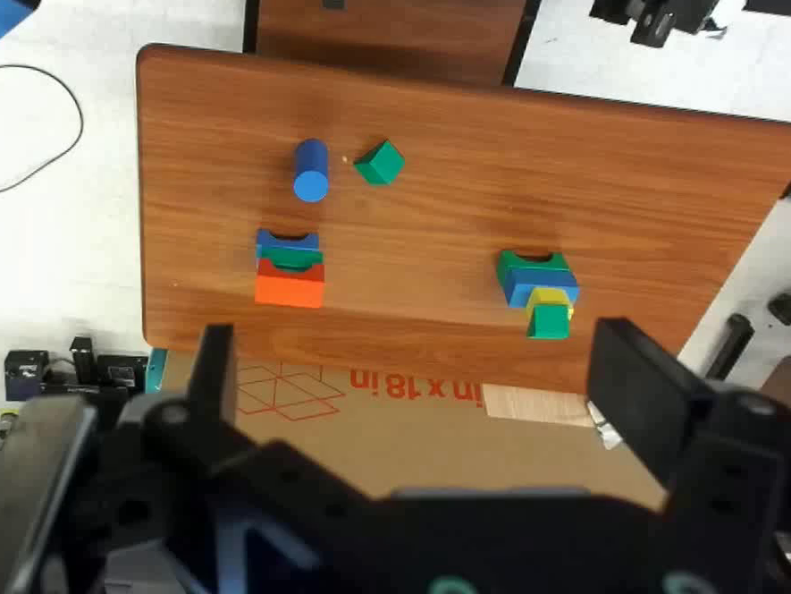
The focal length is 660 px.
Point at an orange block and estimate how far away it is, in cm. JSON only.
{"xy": [287, 288], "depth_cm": 63.0}
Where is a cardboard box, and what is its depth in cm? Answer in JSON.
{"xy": [398, 429], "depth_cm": 72.0}
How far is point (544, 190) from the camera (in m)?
0.614
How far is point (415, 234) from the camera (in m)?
0.650
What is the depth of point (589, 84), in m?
1.288
